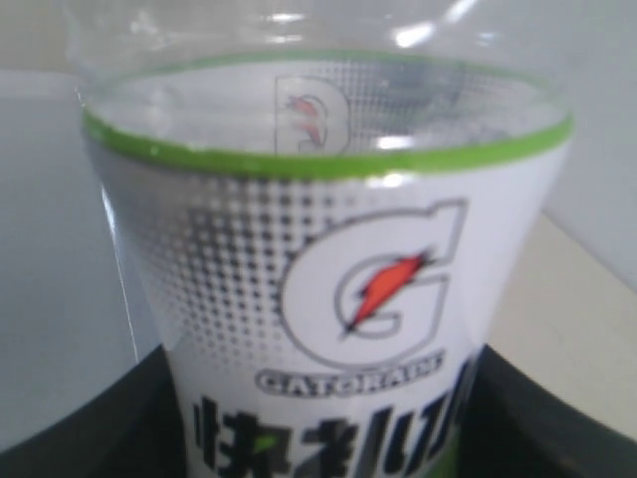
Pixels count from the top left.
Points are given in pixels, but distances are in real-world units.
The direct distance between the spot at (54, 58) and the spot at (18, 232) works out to 17.0 centimeters.
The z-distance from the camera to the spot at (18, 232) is 21.8 centimeters.
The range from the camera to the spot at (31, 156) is 25.7 centimeters.
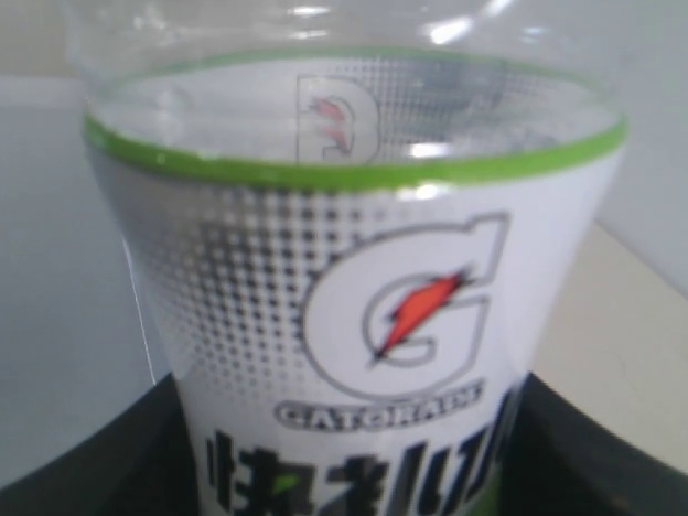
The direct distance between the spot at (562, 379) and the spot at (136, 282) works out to 18.5 centimeters.
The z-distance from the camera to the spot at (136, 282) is 22.2 centimeters.
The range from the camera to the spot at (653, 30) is 30.2 centimeters.
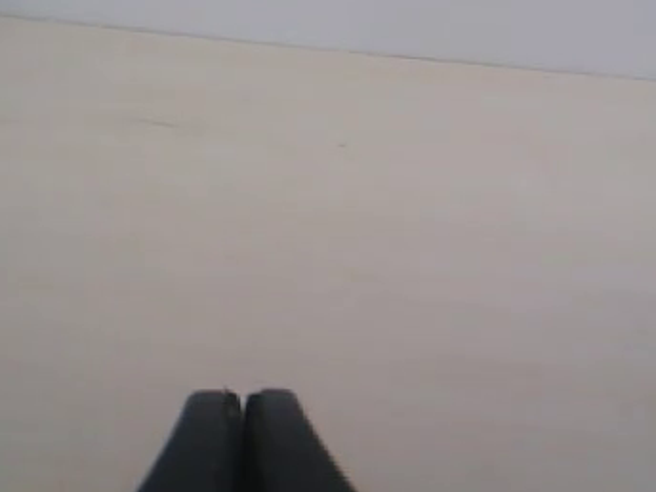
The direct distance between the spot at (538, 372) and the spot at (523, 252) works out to 9.5 centimeters.
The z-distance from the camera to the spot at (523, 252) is 50.7 centimeters.
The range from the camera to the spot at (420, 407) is 39.7 centimeters.
